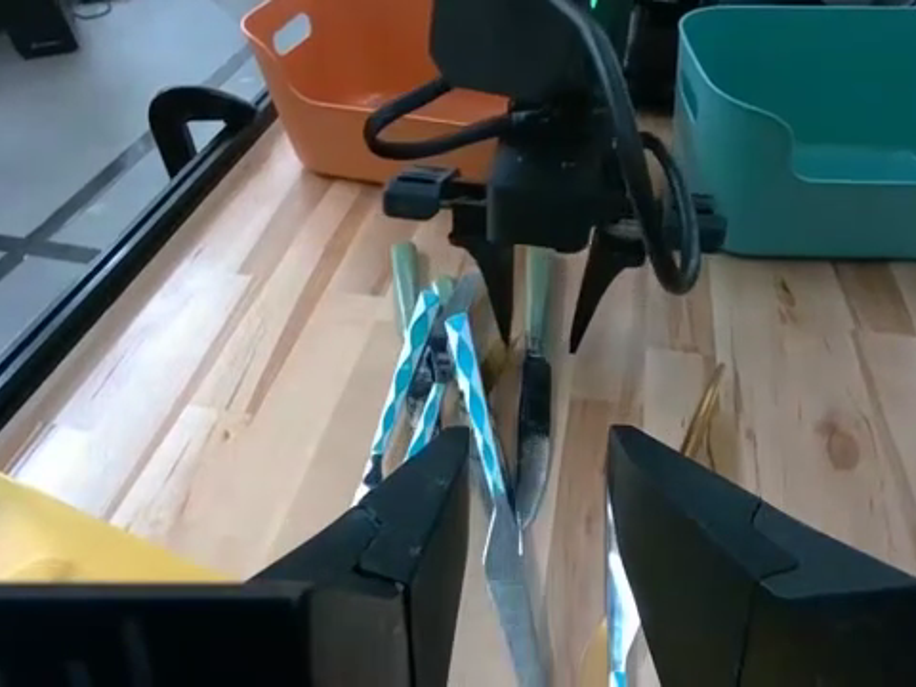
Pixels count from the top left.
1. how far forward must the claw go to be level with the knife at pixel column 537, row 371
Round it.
10 in forward.
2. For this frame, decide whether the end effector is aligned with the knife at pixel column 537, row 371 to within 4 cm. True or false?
False
